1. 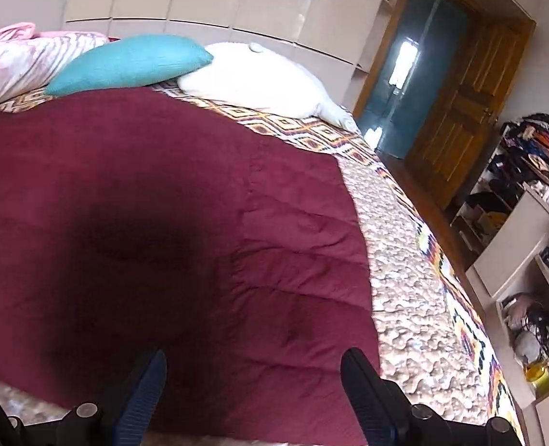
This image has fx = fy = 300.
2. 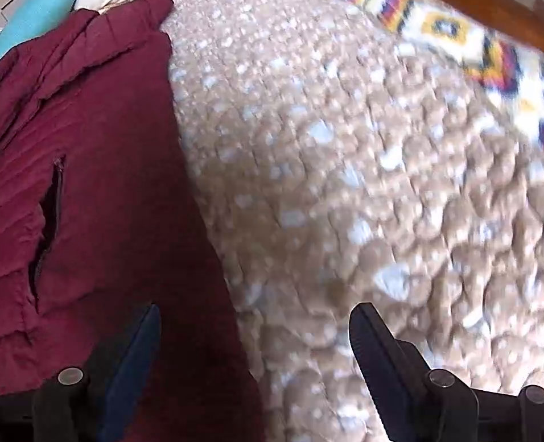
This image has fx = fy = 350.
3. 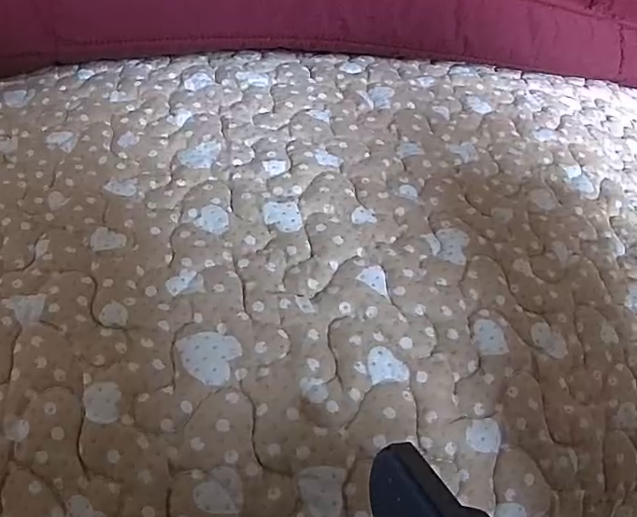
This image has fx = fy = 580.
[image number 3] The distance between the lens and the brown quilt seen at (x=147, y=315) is 17 centimeters.
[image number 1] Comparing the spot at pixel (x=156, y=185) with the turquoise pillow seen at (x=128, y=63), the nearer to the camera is the spot at pixel (x=156, y=185).
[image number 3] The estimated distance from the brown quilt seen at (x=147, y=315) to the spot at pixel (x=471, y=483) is 11 centimeters.
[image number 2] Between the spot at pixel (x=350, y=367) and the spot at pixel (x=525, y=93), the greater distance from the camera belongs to the spot at pixel (x=525, y=93).
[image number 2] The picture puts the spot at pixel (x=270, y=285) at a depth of 15 centimeters.
